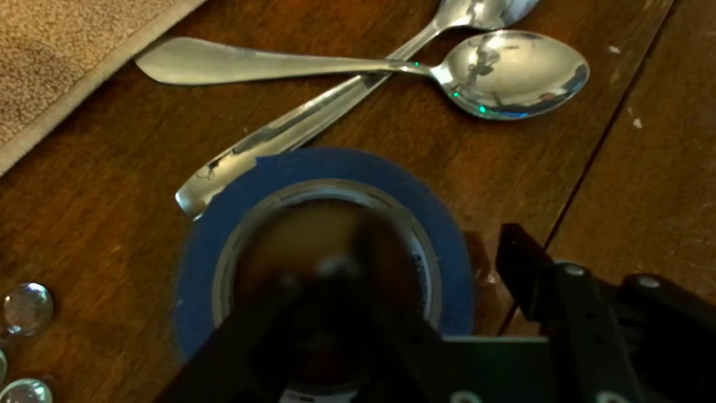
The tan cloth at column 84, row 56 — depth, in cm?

about 17.3cm

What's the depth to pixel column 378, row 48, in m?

about 0.196m

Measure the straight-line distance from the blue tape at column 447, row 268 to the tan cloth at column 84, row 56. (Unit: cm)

about 17.4cm

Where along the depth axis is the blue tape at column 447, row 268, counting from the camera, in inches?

about 6.2in

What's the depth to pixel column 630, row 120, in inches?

about 8.0in

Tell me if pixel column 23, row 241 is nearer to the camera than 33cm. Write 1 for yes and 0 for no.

1

